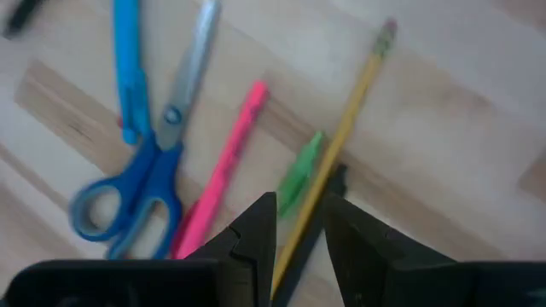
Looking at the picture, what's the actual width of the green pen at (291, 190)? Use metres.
0.013 m.

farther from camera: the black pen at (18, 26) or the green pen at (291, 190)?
The black pen.

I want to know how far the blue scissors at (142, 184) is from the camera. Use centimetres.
18.3 cm.

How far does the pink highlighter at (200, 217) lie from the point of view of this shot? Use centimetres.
17.7 cm.

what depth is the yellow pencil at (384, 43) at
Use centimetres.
16.0 cm.

